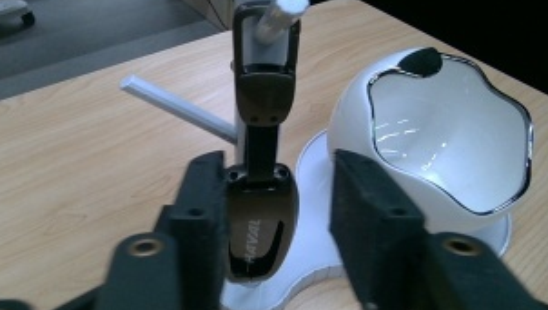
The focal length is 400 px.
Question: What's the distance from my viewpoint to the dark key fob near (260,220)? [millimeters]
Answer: 178 millimetres

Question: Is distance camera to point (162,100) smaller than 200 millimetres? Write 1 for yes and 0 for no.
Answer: 1

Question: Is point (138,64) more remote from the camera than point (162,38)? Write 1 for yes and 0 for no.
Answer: 0

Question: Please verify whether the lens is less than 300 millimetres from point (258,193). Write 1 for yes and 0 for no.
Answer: 1

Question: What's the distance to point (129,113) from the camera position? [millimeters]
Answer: 382 millimetres

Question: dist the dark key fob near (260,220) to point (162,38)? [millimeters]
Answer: 1606 millimetres

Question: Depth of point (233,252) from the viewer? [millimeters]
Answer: 202 millimetres

